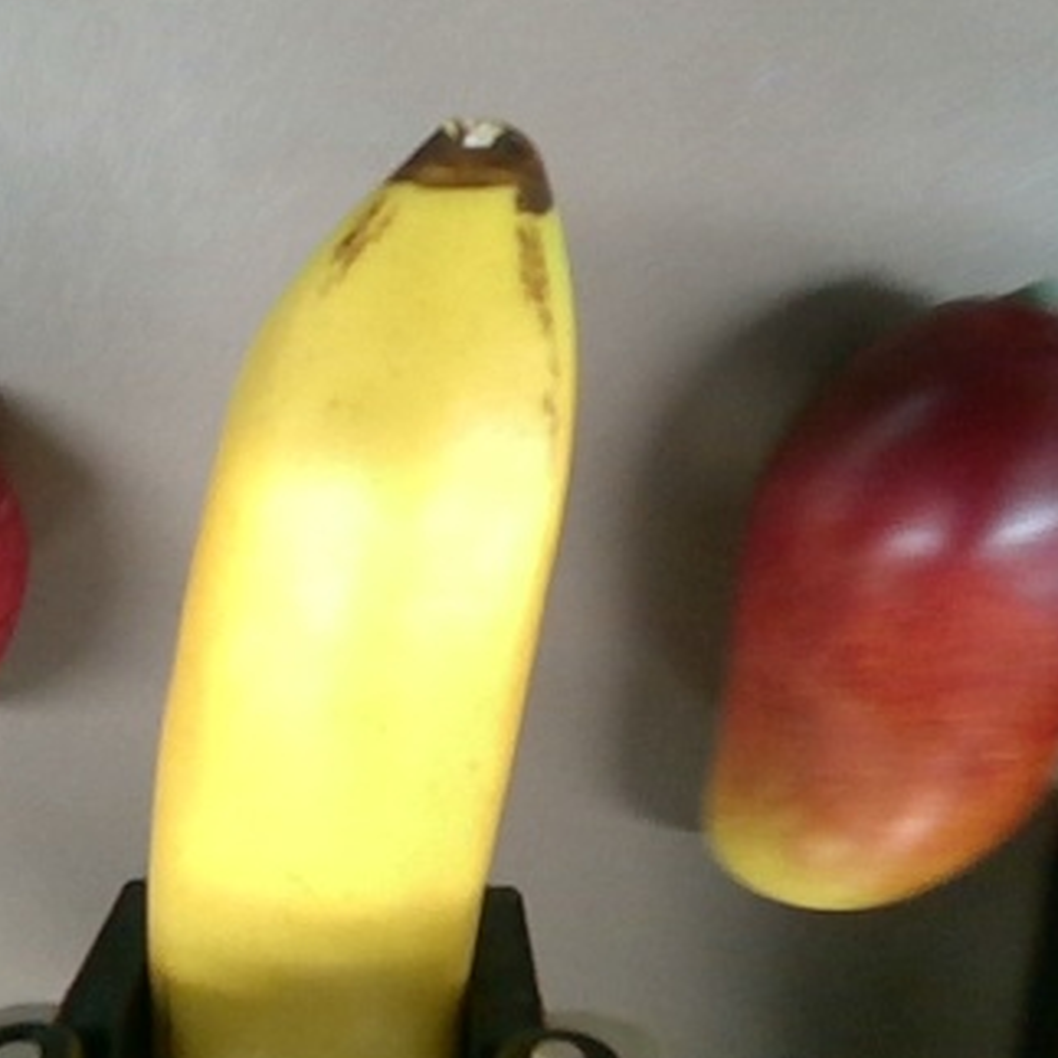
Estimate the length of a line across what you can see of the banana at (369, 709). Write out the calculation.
Actual span: about 3.6 cm
Opposite edges: (170, 678), (516, 733)
Span in pixels = sqrt((516 - 170)^2 + (733 - 678)^2) = 350 px
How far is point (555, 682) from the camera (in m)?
0.280
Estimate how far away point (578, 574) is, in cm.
27.3
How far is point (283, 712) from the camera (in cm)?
12.2
